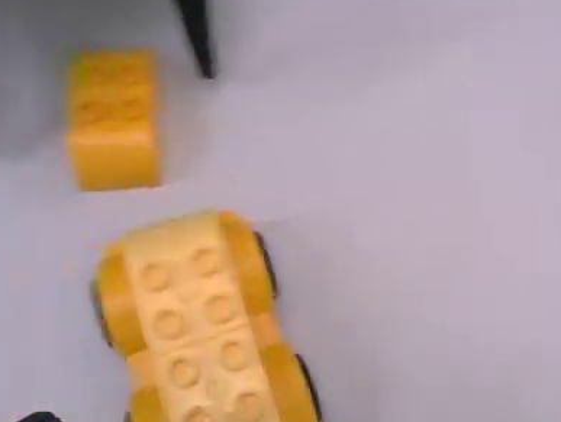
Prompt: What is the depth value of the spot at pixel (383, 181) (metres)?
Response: Maybe 0.244m.

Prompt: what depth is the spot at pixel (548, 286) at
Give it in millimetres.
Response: I'd estimate 229mm.

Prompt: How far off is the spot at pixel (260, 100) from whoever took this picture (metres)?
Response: Somewhere near 0.255m.

